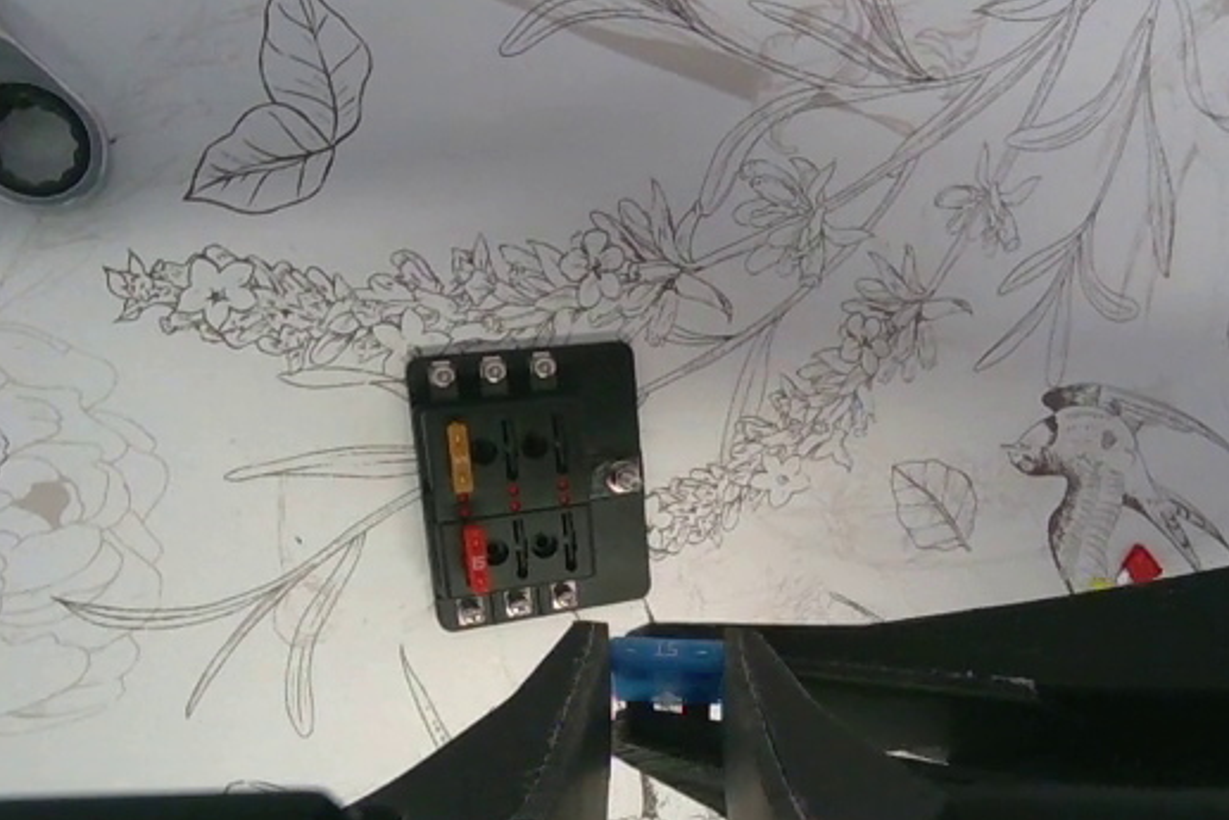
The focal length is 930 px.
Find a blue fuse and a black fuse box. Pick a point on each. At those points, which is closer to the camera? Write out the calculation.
Blue fuse: pixel (659, 671), depth ~ 14.9 cm
Black fuse box: pixel (526, 436), depth ~ 27.4 cm
Comparison: 14.9 < 27.4
Answer: blue fuse
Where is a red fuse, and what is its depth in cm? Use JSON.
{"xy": [474, 535], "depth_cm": 26.5}
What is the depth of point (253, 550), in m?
0.273
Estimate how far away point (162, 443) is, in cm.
25.9
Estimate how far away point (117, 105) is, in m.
0.239
